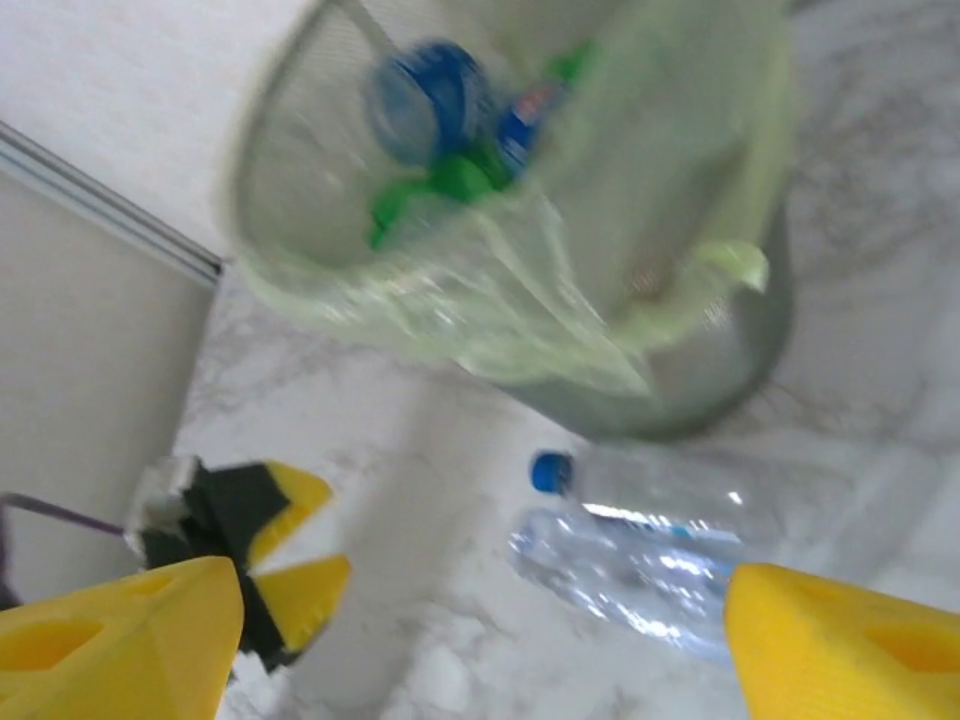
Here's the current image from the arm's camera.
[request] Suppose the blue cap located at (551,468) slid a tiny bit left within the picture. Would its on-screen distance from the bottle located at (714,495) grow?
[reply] yes
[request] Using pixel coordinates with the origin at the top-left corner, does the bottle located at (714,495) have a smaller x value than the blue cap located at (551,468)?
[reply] no
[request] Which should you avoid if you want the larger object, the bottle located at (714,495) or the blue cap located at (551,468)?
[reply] the blue cap
